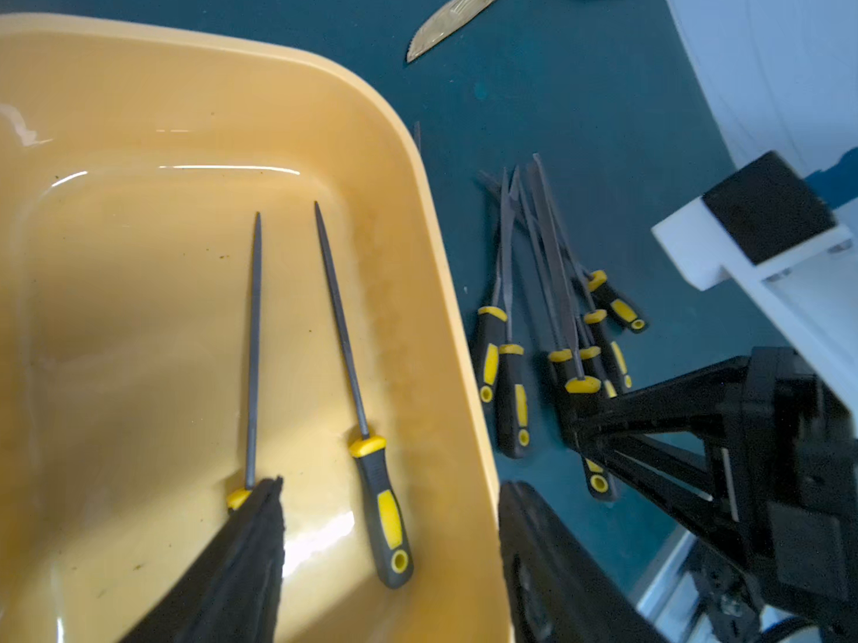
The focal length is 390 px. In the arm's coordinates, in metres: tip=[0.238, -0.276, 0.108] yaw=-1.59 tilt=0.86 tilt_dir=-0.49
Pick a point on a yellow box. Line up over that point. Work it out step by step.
Yellow box: pixel (66, 156)
Where the gripper would land: (298, 458)
Error right in the image ≈ -0.101 m
Error up in the image ≈ 0.110 m
Image right, in the arm's axes = (cos(yaw), sin(yaw)) = (cos(-1.59), sin(-1.59)) = (-0.019, -1.000)
Image up, in the arm's axes = (-sin(yaw), cos(yaw)) = (1.000, -0.019)
Move = error right × image right + error up × image up = -0.101 × (-0.019, -1.000) + 0.110 × (1.000, -0.019) = (0.112, 0.099) m
Goal = tip + move = (0.238, -0.276) + (0.112, 0.099) = (0.350, -0.177) m
Length of the move = √(0.112² + 0.099²) = 0.149 m
Lined up already (within 0.02 m)? 0.149 ≥ 0.02, so no
